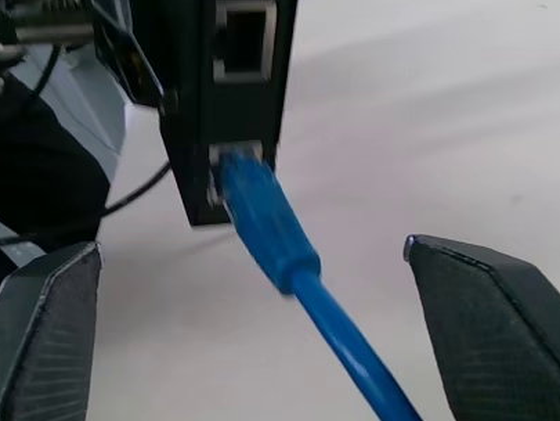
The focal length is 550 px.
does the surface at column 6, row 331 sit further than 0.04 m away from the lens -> Yes.
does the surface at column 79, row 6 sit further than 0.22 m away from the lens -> No.
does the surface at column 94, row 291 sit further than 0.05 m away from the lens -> Yes.
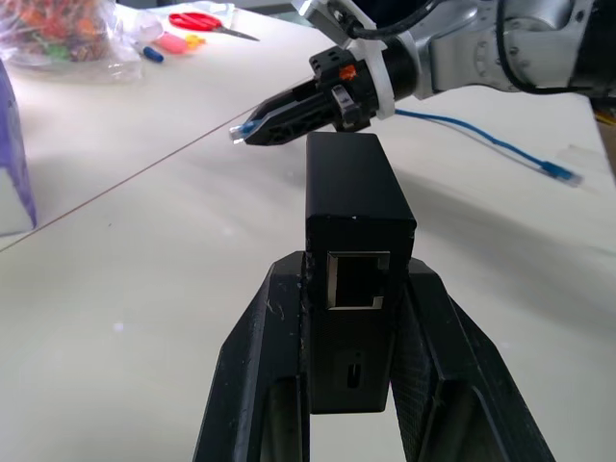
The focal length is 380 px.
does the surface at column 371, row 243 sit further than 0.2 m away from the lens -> No.
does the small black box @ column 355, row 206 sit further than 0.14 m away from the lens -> No.
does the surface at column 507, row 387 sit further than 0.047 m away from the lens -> Yes.
